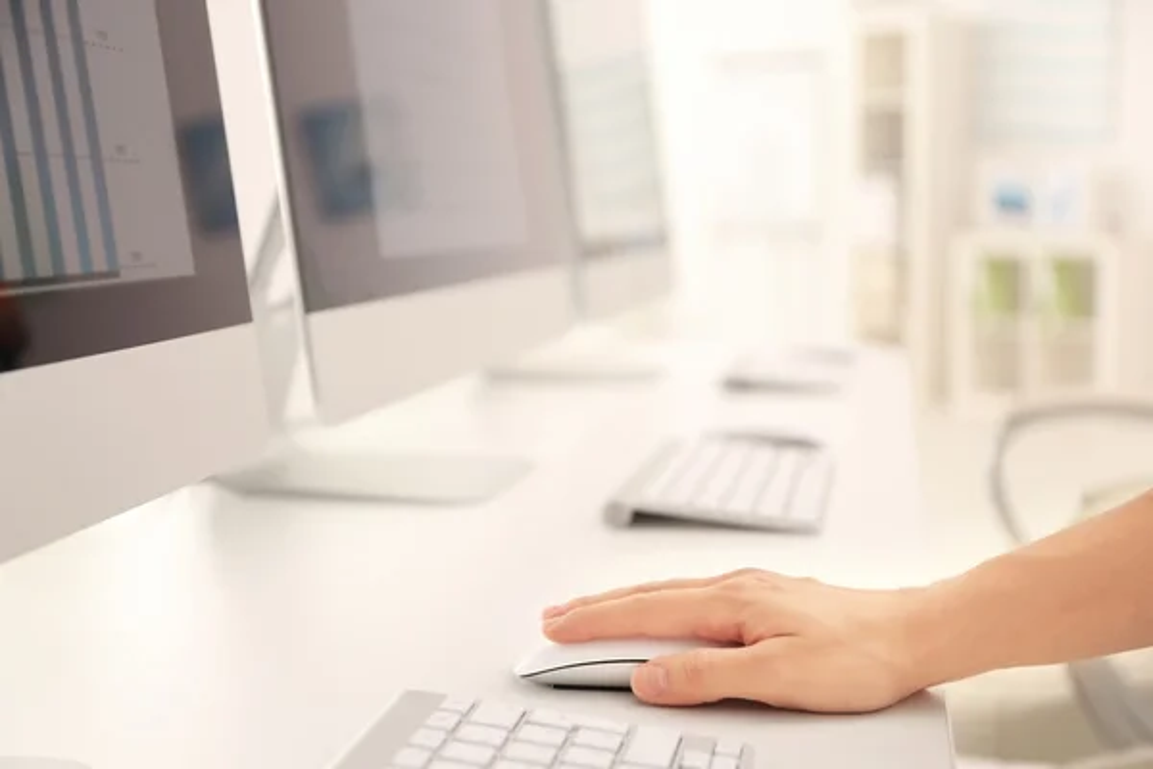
larger camera distance the white keyboard at [733, 483] or the white computer mouse at [598, 662]: the white keyboard
range delta the monitor stand at [381, 477] minus point [98, 118]: 376 mm
lens-to-point [671, 625] distance: 806 mm
range to point [469, 183]: 1143 mm
estimated 3D distance, the monitor stand at [381, 477] to the white keyboard at [733, 483]: 230 mm
